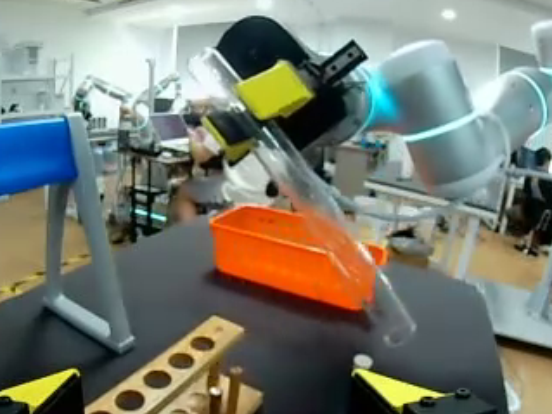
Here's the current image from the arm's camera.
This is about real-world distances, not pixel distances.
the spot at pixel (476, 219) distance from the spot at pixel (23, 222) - 3.4 metres
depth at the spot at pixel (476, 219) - 1.7 metres
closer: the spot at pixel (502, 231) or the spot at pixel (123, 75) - The spot at pixel (502, 231)
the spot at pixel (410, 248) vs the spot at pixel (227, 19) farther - The spot at pixel (227, 19)
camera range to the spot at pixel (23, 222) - 2.7 metres
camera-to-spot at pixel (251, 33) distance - 0.3 metres
